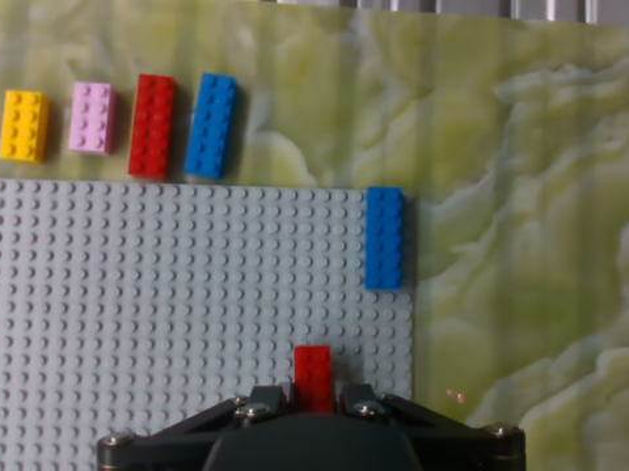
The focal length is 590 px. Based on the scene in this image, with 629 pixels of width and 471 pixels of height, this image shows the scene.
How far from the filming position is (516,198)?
0.940ft

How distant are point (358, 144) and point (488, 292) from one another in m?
0.095

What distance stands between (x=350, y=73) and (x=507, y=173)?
9.1 centimetres

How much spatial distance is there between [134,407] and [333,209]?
0.129 m

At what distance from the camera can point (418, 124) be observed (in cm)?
28.8

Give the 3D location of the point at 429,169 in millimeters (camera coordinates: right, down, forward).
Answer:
(56, -32, 286)

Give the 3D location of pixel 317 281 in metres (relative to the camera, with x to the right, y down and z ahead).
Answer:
(0.002, 0.022, 0.279)

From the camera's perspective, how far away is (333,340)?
277mm

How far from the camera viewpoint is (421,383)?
27.8 cm

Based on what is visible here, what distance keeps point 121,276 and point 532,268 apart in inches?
7.65

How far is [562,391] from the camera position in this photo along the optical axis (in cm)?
27.9

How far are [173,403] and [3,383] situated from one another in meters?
0.077

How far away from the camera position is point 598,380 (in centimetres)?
28.0

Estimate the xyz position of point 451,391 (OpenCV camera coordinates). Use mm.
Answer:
(64, 73, 278)

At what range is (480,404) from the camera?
0.278m

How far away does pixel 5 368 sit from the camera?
0.272 meters

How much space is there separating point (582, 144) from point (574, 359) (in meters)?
0.104

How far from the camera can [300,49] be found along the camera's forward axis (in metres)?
0.290
